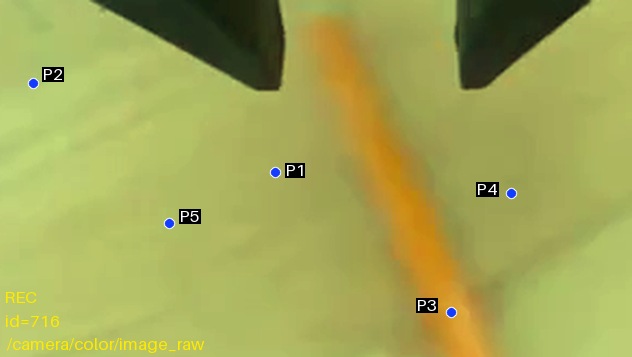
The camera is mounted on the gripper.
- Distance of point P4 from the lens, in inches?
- about 4.5 in
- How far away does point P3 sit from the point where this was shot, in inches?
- about 4.4 in
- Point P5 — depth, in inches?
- about 4.9 in
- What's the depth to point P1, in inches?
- about 4.8 in
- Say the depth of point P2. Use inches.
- about 5.3 in
